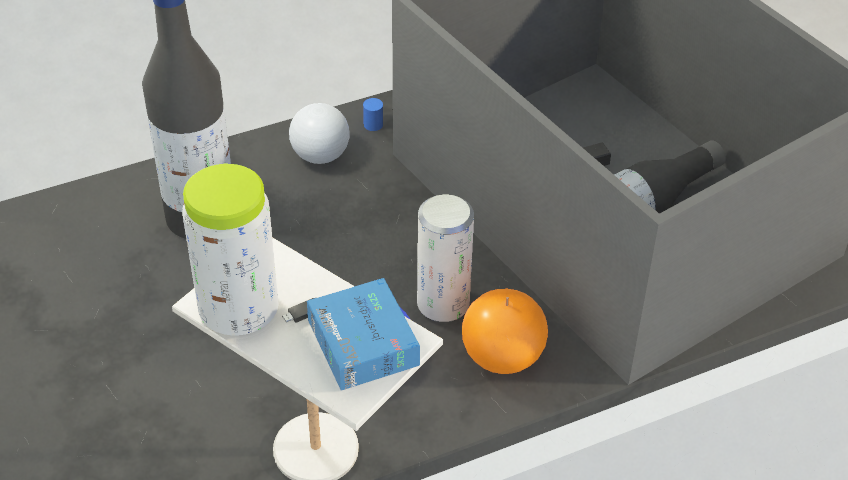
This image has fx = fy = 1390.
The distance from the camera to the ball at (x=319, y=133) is 1.51 metres.
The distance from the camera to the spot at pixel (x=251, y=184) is 1.07 metres.
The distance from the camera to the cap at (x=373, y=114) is 1.58 metres.
